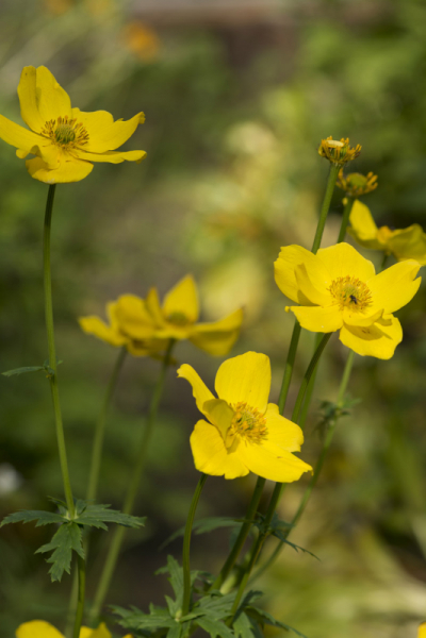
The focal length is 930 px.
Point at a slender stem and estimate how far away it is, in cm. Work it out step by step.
Location: (52, 350)
Opposite edges: (49, 187), (71, 516)
Apparent span = sqrt((71 - 49)**2 + (516 - 187)**2) = 330 px
Real span ~ 9.1 cm
Distance = focal length * real span / apparent span = 930 * 9.1 / 330 = 25.6 cm
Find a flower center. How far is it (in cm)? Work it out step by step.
Location: (66, 133)
Opposite edges: (44, 127), (87, 138)
Apparent span = sqrt((87 - 44)**2 + (138 - 127)**2) = 44 px
Real span ~ 1.3 cm
Distance = focal length * real span / apparent span = 930 * 1.3 / 44 = 27.5 cm
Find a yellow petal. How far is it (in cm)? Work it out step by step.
Location: (272, 463)
Opposite edges: (238, 451), (308, 471)
Apparent span = sqrt((308 - 238)**2 + (471 - 451)**2) = 73 px
Real span ~ 2.0 cm
Distance = focal length * real span / apparent span = 930 * 2.0 / 73 = 25.5 cm
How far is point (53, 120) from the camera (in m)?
0.282
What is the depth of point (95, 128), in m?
0.280
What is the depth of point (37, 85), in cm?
28.1
